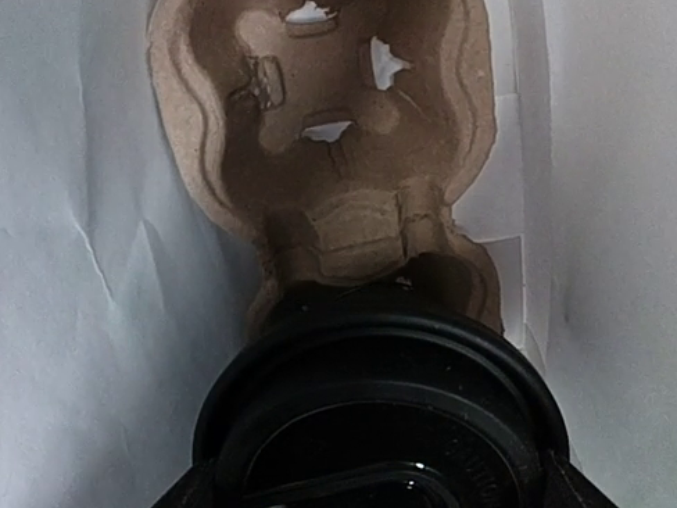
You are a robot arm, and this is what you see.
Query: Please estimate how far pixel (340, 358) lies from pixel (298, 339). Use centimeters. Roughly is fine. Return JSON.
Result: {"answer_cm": 1}
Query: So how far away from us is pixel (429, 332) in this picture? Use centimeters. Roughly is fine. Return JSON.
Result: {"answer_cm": 9}
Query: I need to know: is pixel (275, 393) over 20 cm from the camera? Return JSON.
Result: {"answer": false}
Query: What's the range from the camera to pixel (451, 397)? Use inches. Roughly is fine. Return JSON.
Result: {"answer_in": 3}
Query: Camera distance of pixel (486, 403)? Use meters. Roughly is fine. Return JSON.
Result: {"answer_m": 0.08}
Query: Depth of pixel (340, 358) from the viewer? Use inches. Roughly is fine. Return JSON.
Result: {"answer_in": 3}
